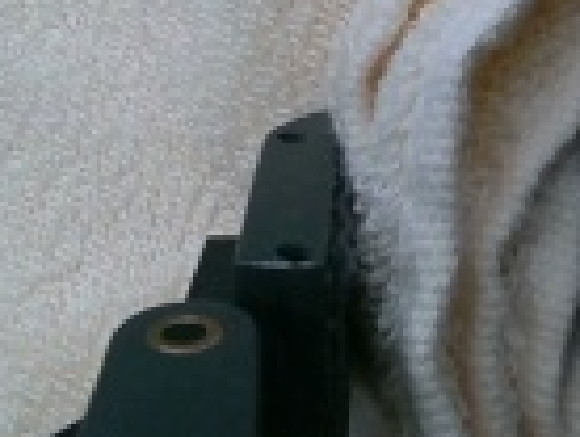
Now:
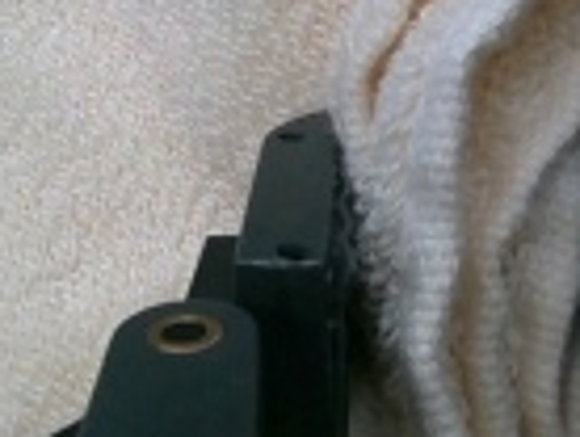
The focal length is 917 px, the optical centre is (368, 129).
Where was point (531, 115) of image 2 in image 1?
moved
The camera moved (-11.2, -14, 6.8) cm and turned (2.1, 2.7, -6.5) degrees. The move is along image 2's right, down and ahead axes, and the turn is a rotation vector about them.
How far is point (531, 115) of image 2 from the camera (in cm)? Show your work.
Same point in image 1: it moved, so can't triangulate
Depth ≈ 7.8 cm
